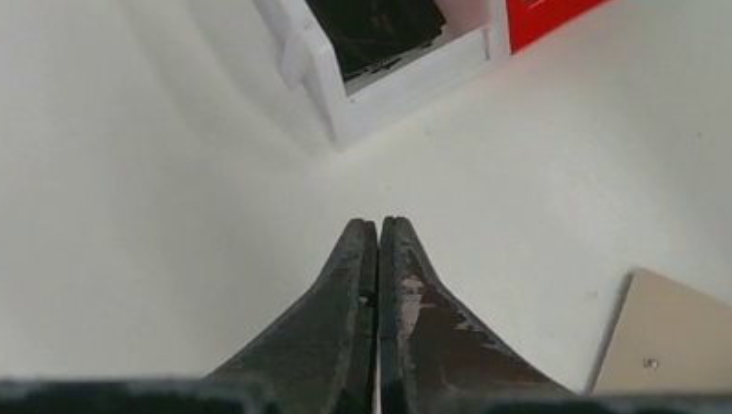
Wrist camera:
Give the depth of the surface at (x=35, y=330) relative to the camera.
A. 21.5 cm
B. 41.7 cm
B.
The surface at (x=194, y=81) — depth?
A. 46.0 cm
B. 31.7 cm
A.
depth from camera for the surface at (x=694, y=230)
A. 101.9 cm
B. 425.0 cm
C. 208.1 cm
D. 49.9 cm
D.
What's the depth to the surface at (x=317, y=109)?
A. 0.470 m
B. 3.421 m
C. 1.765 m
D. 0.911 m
A.
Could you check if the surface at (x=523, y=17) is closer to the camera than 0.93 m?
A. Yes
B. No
A.
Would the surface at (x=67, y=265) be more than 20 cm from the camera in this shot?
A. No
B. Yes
B.
